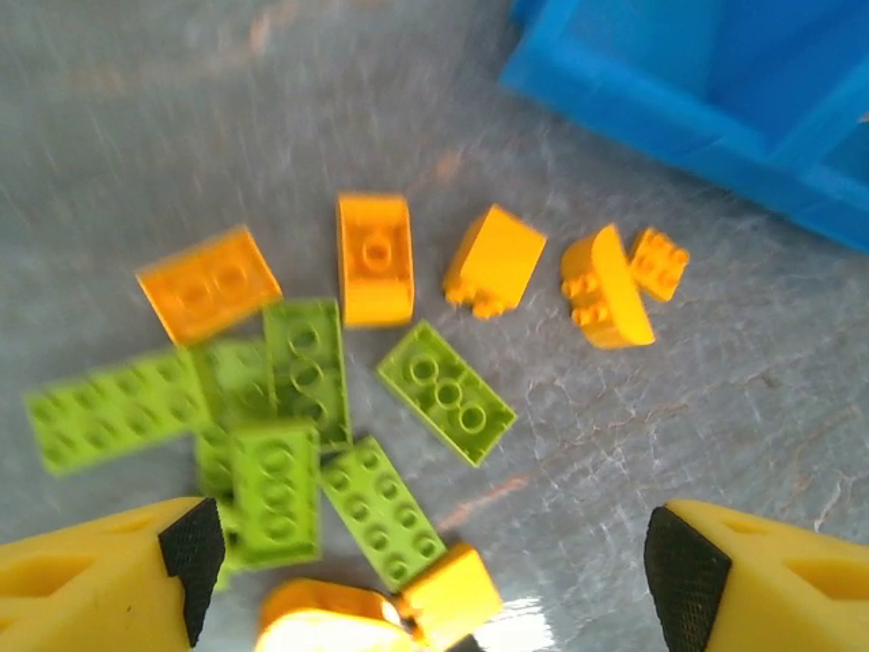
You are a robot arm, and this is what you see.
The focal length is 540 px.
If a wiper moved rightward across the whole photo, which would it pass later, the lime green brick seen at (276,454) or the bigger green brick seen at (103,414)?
the lime green brick
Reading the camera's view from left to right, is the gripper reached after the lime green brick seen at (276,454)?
yes
